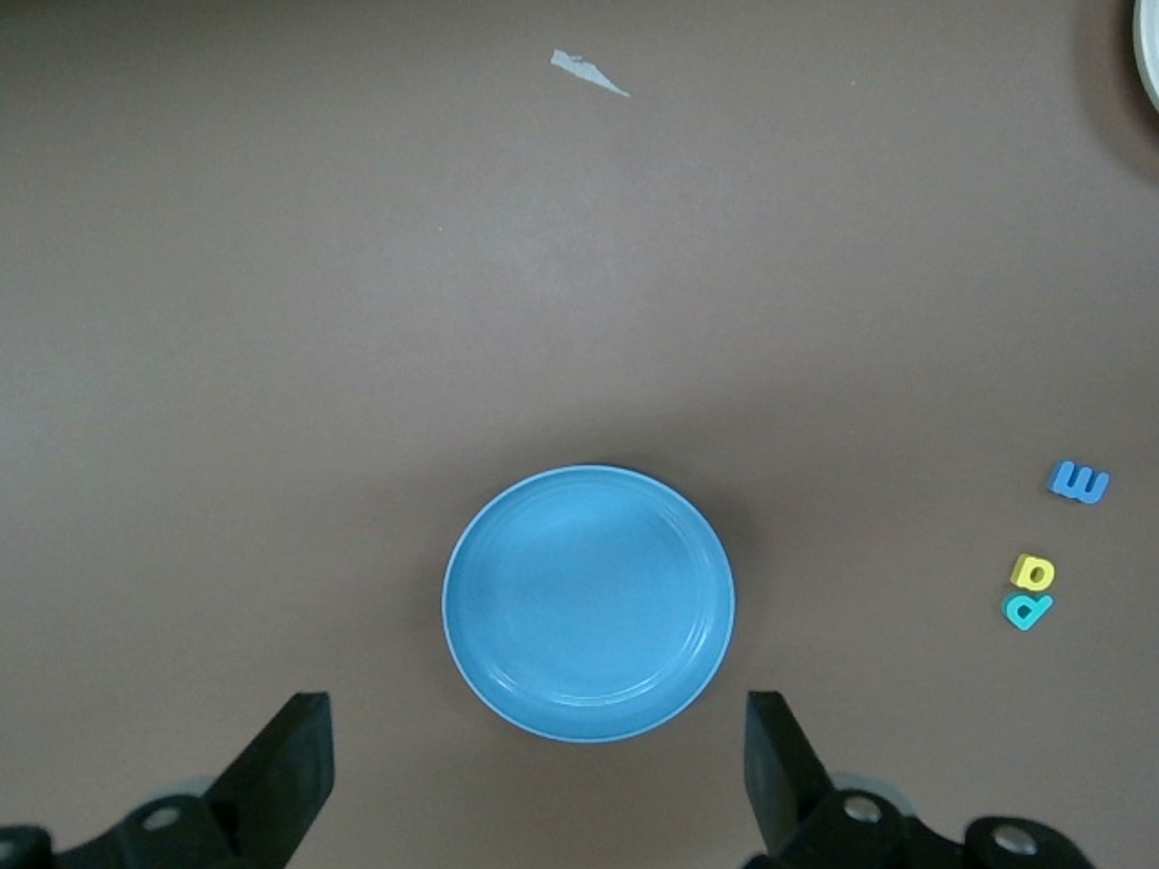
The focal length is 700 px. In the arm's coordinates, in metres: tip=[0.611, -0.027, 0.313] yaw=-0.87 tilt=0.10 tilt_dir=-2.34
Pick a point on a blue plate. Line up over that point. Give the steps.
Blue plate: at (589, 605)
Going straight down, the gripper lands at: (565, 447)
Offset right in the picture: about 0.014 m
Offset up in the picture: about -0.111 m
Picture right, in the arm's axes = (cos(yaw), sin(yaw)) = (cos(-0.87), sin(-0.87)) = (0.645, -0.764)
Picture up, in the arm's axes = (-sin(yaw), cos(yaw)) = (0.764, 0.645)
Move = offset right * picture right + offset up * picture up = 0.014 * (0.645, -0.764) + (-0.111) * (0.764, 0.645) = (-0.076, -0.082) m
Target = tip + move = (0.611, -0.027) + (-0.076, -0.082) = (0.535, -0.109) m
Length of the move = sqrt((-0.076)^2 + (-0.082)^2) = 0.112 m
Lined up already (within 0.02 m)? 0.112 >= 0.02, so no
